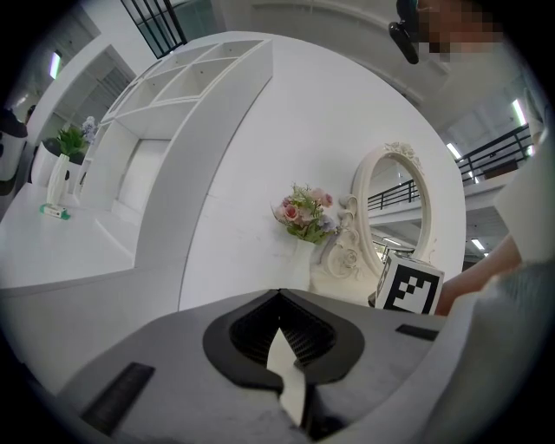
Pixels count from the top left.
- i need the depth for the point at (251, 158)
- 51.6 centimeters or so.
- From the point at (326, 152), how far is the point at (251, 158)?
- That's roughly 32.8 centimeters.
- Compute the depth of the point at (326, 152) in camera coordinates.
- Roughly 51.9 centimeters from the viewpoint.
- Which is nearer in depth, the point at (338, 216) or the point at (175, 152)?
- Closer: the point at (175, 152)
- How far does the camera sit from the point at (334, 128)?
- It's about 52.8 centimeters away.
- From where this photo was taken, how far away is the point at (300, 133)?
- Looks like 52.8 centimeters.
